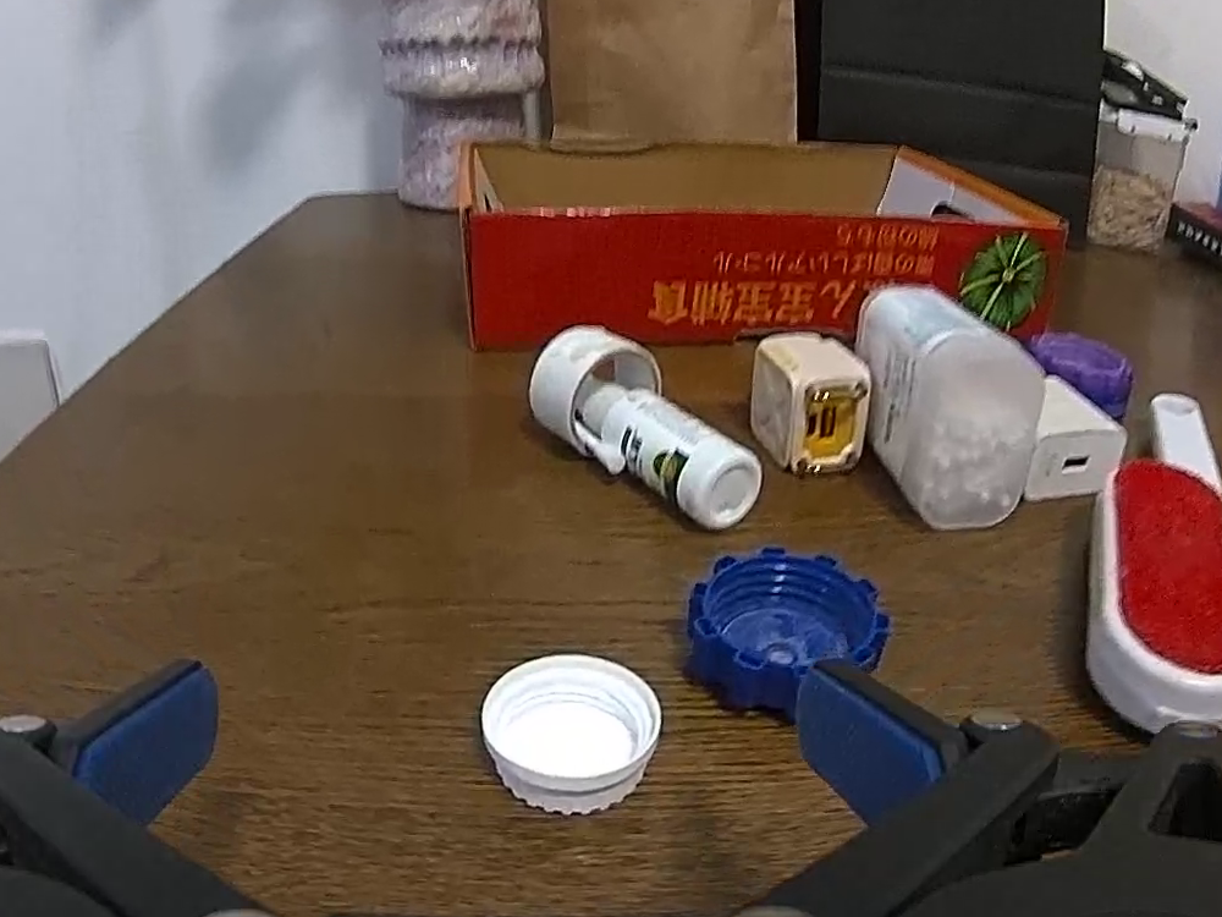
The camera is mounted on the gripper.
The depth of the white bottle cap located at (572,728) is 20.4 cm.
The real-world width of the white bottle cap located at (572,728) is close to 4.1 cm.
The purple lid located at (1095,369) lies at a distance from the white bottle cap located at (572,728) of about 32.4 cm.
